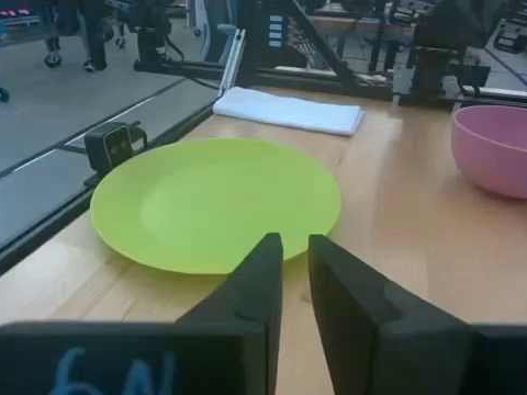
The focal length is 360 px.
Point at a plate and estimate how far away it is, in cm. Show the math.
Location: (211, 204)
Edges: (90, 206), (339, 206)
Size in the image = 339 − 90 = 249 px
True size ≈ 24.3 cm
Distance = focal length × true size / size in the image = 360 × 24.3 / 249 = 35.1 cm
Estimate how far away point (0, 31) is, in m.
2.994
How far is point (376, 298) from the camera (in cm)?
6.7
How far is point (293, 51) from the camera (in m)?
0.729
